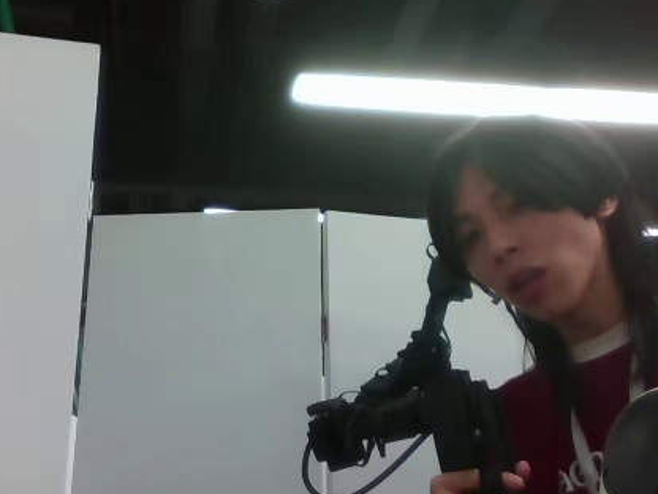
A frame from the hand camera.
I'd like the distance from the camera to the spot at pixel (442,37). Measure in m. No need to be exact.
4.0 m
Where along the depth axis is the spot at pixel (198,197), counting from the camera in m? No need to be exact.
5.2 m
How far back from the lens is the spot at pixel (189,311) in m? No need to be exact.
1.5 m
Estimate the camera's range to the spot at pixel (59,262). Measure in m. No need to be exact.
0.9 m
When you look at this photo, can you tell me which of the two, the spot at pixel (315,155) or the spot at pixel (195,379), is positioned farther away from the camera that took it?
the spot at pixel (315,155)
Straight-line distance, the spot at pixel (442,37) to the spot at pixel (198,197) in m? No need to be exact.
1.8 m
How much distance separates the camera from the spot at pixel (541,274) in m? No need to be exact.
0.9 m
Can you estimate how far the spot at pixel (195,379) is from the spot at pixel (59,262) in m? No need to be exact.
0.6 m
